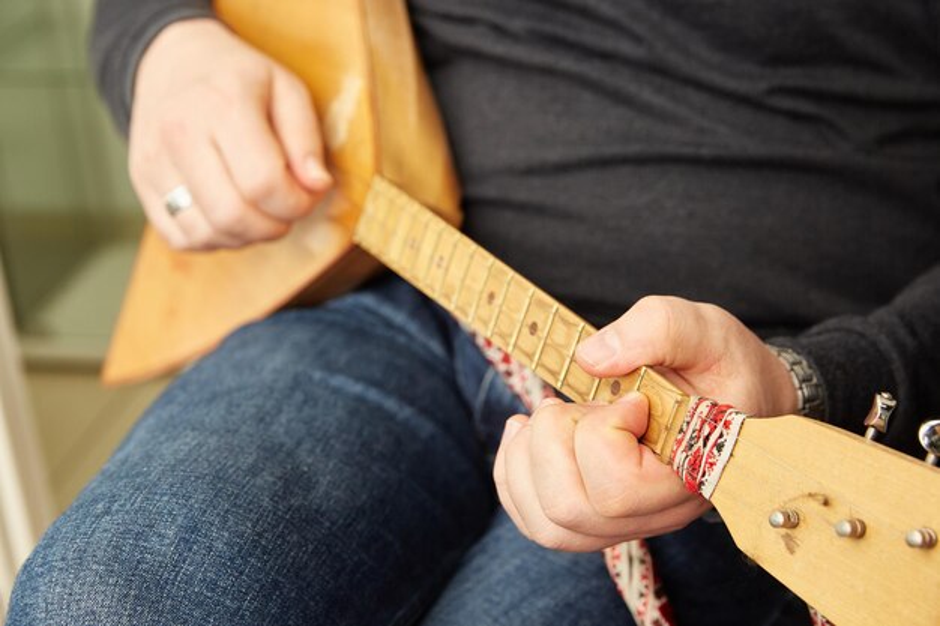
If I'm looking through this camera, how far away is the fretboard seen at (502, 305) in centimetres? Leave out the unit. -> 87.9
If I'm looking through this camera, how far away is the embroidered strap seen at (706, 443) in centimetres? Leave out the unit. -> 75.1
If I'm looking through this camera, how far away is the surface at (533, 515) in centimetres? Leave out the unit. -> 82.0
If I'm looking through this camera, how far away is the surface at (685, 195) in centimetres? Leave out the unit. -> 100.4
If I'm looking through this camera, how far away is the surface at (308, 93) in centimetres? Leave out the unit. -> 107.7
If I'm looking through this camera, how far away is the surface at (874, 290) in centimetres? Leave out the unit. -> 102.3
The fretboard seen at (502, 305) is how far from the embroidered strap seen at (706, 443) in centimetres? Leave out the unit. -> 16.8
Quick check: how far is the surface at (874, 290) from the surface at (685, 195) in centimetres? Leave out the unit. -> 13.1
